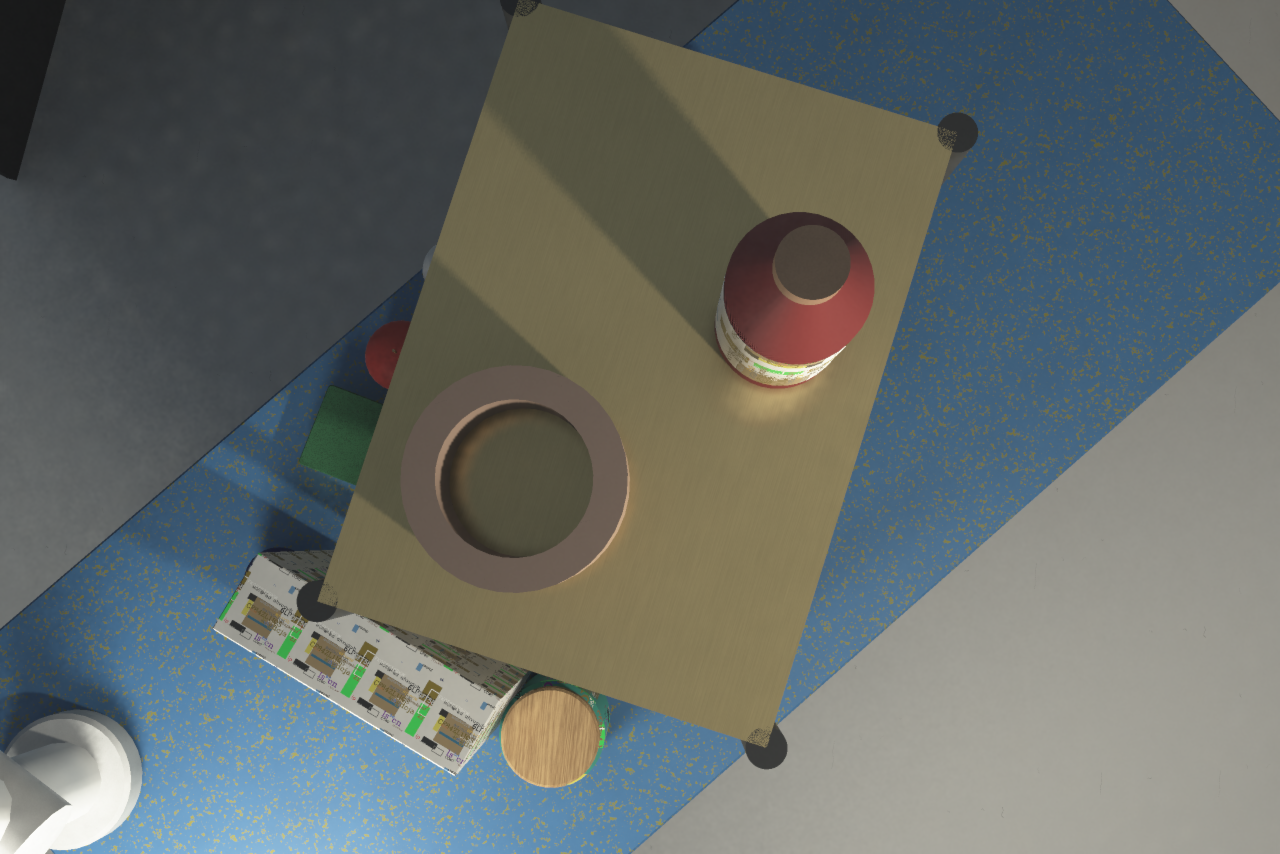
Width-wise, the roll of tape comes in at 11 centimetres.
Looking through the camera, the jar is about 111 centimetres away.
